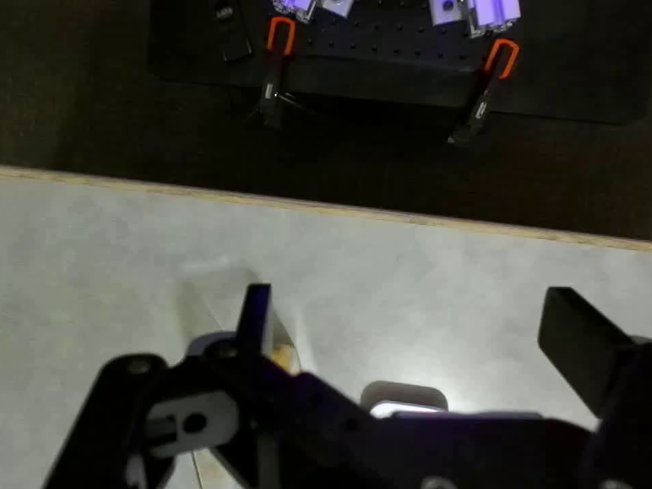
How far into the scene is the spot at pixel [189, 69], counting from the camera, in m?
0.59
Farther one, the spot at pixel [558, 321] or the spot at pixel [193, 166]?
spot at pixel [193, 166]
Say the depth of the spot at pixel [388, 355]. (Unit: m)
0.61
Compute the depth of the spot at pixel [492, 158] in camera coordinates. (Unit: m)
1.33
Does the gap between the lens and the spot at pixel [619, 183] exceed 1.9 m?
No.
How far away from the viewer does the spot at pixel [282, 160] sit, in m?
1.37
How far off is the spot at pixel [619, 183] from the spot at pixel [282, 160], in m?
0.89
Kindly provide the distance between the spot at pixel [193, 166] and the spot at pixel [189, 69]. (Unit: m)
0.82
